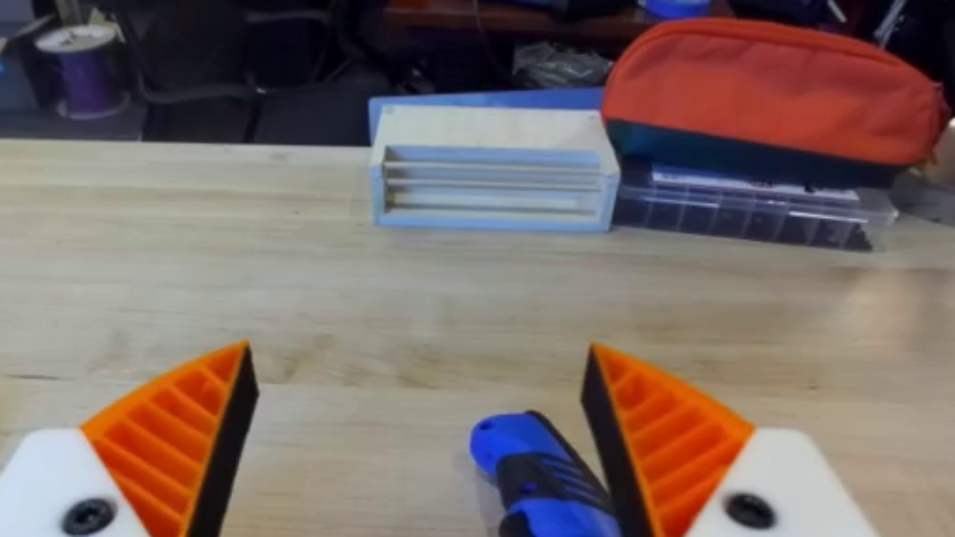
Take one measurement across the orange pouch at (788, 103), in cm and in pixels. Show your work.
Physical size ≈ 23.4 cm
Edges: (611, 79), (942, 124)
Size in the image = sqrt((942 - 611)^2 + (124 - 79)^2) = 334 px
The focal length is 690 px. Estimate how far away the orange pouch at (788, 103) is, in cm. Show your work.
Depth = focal length * physical size / size in the image = 690 * 23.4 / 334 = 48.3 cm
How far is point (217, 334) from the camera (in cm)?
43.8
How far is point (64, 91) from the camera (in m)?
2.87
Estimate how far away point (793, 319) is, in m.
0.45
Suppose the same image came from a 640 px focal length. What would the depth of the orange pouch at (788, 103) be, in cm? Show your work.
Depth = focal length * physical size / size in the image = 640 * 23.4 / 334 = 44.8 cm
